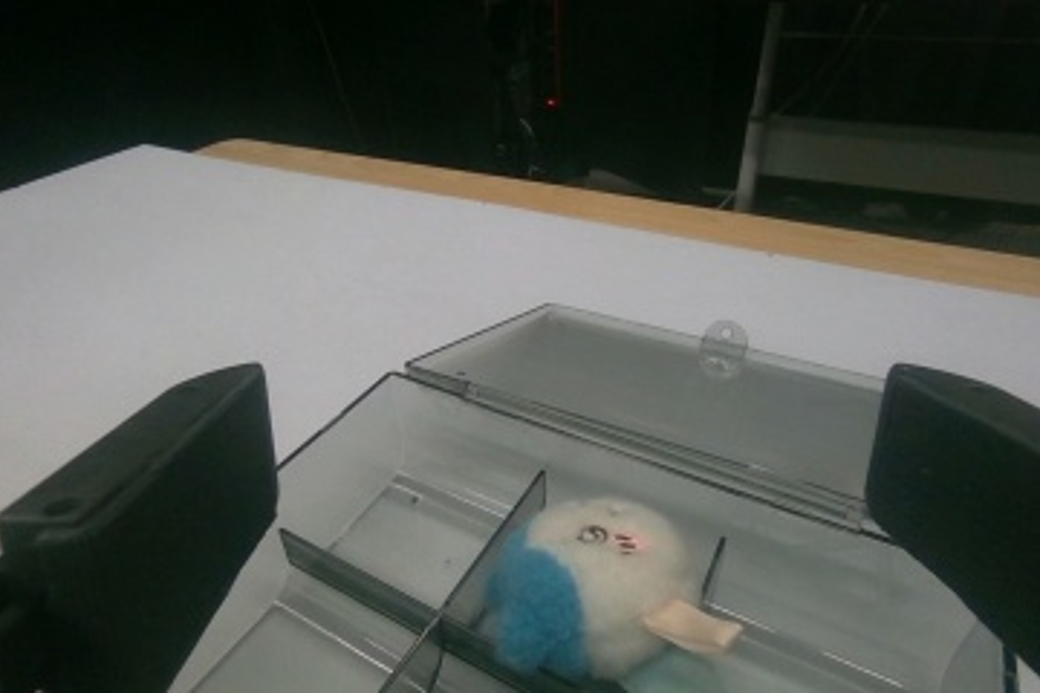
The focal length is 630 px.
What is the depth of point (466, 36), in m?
1.79
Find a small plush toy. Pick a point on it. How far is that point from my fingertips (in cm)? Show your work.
Where the fingertips would meet: pixel (548, 395), depth ≈ 11.2 cm
Small plush toy: pixel (596, 581), depth ≈ 14.6 cm
Ahead = object depth - fingertip depth = 14.6 - 11.2 = 3.4 cm
Right of the fingertips ≈ 1.4 cm
Down from the fingertips ≈ 4.6 cm
Total distance = √(ahead² + right² + down²) = √(3.4² + 1.4² + 4.6²) = 5.9 cm
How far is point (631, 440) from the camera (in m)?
0.18
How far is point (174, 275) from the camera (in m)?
0.39
